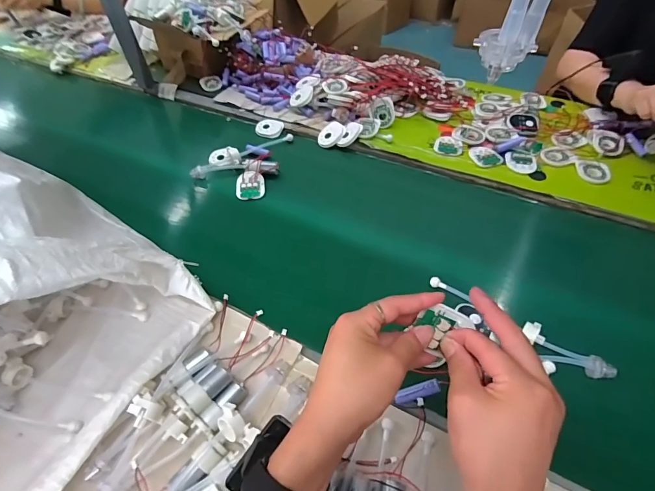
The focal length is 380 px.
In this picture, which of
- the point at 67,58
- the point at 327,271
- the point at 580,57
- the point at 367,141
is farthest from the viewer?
the point at 67,58

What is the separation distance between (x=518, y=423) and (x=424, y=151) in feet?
1.797

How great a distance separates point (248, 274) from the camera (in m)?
0.622

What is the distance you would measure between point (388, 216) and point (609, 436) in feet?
3.223

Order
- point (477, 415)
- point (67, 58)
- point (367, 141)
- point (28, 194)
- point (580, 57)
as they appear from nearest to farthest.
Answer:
1. point (477, 415)
2. point (28, 194)
3. point (367, 141)
4. point (580, 57)
5. point (67, 58)

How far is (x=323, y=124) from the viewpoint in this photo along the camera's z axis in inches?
31.25

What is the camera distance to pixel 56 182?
0.490 m

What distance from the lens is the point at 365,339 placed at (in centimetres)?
30.1

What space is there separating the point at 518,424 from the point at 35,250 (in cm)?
42.8

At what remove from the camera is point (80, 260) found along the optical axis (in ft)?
1.190

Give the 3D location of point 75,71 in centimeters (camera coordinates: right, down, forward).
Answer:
(-74.3, -51.2, 107.4)

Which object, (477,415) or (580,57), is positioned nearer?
(477,415)

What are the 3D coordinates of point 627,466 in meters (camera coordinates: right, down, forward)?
(0.810, 0.599, 1.049)

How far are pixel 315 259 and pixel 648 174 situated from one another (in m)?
0.587

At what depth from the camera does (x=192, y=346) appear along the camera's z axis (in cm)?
44.8

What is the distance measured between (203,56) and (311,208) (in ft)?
1.752

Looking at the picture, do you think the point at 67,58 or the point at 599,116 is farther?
the point at 67,58

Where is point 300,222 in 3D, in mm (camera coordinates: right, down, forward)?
(-50, -42, 683)

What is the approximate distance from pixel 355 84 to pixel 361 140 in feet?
0.538

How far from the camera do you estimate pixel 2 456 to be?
15.74 inches

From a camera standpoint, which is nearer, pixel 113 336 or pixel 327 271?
pixel 113 336

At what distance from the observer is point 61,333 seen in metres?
0.495

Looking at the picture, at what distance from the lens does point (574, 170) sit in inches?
26.44
